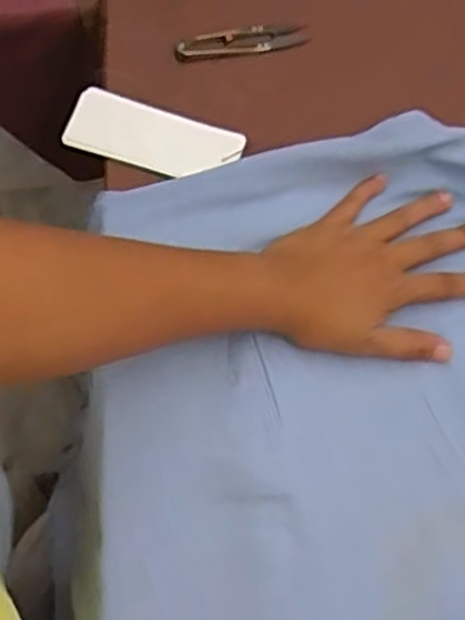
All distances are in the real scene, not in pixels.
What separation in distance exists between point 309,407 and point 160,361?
9.5 centimetres

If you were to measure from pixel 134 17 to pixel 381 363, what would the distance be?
311 millimetres

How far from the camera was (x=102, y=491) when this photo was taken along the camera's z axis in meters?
0.453

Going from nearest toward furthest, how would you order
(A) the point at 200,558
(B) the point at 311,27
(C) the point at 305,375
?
(A) the point at 200,558 → (C) the point at 305,375 → (B) the point at 311,27

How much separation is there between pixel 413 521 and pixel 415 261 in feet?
0.527

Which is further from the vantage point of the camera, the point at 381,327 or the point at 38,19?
the point at 38,19

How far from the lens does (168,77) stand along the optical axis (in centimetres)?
56.4

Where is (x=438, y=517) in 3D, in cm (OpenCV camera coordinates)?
(11.8, 11.8, 47.5)

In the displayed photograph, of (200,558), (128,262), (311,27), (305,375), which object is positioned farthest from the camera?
(311,27)

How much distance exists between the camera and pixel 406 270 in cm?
51.1

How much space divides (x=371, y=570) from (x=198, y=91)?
346mm

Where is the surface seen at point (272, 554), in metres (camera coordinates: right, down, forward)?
(0.021, 0.135, 0.452)

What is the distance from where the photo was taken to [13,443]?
4.099 feet

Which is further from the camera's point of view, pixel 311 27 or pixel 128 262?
pixel 311 27

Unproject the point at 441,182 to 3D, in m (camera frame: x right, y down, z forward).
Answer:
(0.142, -0.088, 0.536)

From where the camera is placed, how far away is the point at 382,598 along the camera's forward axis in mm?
457

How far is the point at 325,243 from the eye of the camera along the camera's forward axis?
494mm

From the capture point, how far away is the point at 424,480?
480 mm

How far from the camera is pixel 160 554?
0.447m

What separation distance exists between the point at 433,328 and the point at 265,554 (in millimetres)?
173

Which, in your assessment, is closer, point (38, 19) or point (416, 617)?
point (416, 617)

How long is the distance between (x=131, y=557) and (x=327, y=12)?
410 mm

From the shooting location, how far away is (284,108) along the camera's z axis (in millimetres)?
585
